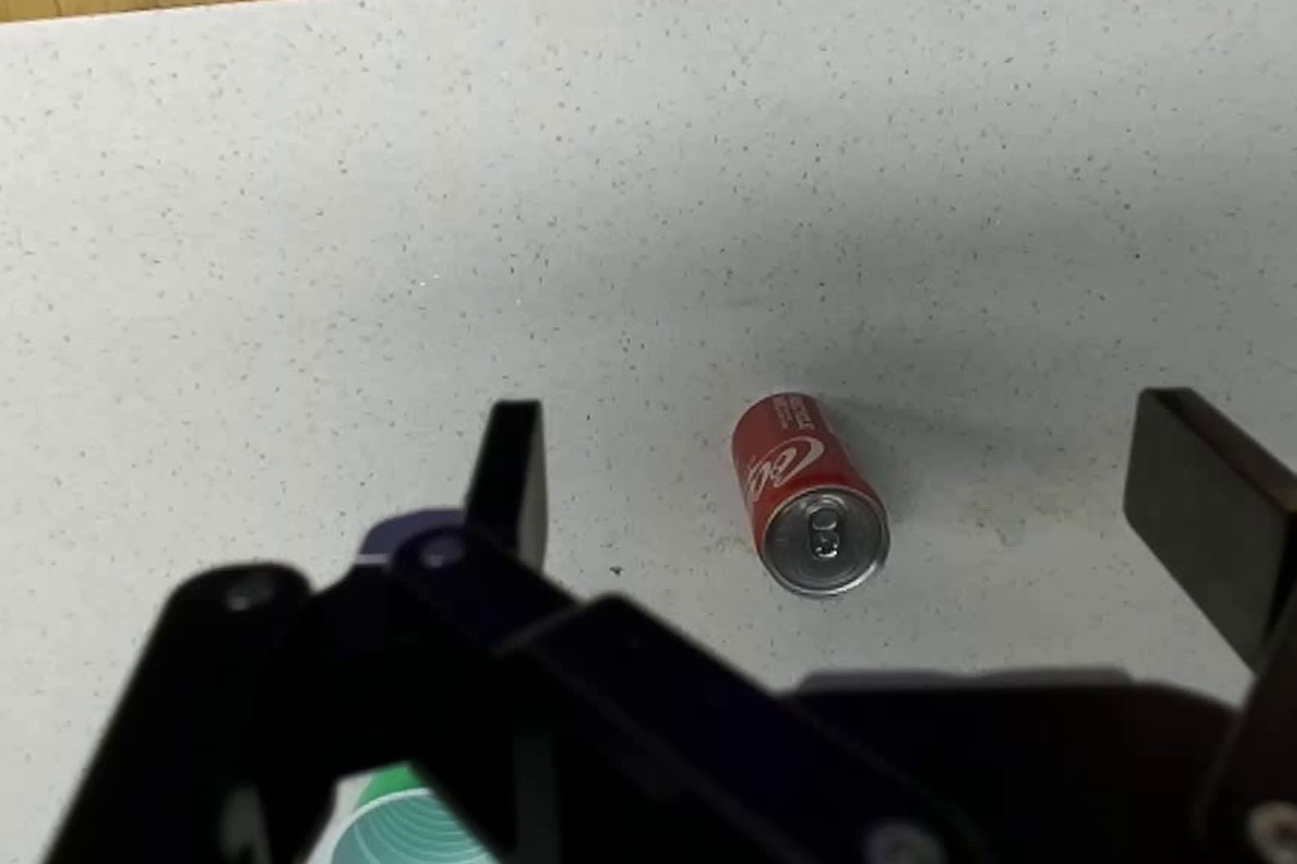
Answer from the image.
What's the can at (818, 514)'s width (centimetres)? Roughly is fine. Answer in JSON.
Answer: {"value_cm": 5}
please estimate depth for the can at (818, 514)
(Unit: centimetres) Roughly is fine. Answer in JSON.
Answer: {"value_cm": 45}
